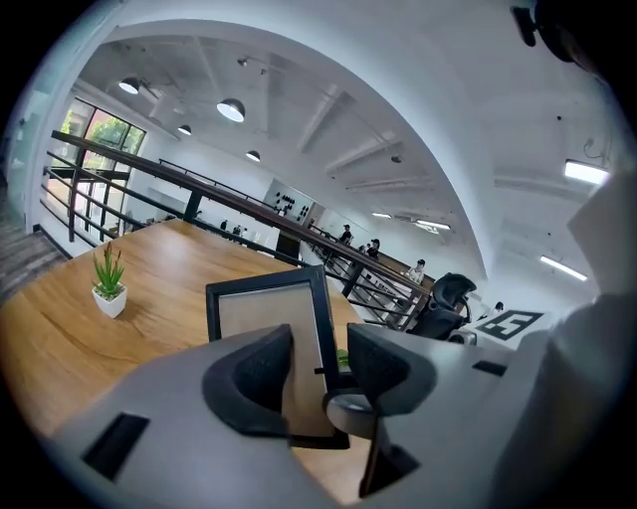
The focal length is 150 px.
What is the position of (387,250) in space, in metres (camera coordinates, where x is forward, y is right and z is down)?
(5.572, 2.699, -0.089)

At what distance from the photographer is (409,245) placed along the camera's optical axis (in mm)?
5201

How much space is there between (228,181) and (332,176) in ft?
12.804

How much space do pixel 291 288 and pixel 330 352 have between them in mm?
57

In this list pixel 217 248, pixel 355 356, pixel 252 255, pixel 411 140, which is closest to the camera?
pixel 355 356

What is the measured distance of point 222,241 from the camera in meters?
0.669

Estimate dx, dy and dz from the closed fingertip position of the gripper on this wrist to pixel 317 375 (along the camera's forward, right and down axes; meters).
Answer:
(-0.031, -0.009, 0.024)

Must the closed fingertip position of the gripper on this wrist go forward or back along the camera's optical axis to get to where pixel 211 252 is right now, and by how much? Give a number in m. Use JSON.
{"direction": "forward", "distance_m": 0.412}

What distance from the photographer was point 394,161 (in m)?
2.446

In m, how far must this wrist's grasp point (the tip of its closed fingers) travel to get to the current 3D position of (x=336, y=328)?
0.443

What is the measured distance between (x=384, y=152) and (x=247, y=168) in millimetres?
4565

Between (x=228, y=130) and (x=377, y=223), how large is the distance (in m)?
6.451

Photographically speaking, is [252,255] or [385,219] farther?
[385,219]

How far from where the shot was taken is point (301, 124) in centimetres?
331.6

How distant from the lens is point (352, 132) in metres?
2.942

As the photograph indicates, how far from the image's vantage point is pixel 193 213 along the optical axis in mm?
717

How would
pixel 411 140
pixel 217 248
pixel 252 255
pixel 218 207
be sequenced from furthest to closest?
pixel 218 207, pixel 411 140, pixel 252 255, pixel 217 248

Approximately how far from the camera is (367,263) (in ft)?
3.910

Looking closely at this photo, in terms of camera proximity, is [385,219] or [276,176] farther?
[385,219]

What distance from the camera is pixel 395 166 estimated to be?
3322 mm

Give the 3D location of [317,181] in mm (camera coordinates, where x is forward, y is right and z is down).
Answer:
(5384, -70, -2705)

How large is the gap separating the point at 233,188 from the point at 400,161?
5.295 m

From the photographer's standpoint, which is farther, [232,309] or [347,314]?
[347,314]

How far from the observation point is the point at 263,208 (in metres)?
0.841

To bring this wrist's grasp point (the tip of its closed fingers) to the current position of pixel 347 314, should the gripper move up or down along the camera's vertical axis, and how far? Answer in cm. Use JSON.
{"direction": "down", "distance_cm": 22.6}

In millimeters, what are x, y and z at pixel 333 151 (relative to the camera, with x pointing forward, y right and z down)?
(4135, 468, -3140)

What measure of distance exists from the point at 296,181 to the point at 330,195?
4.725 feet
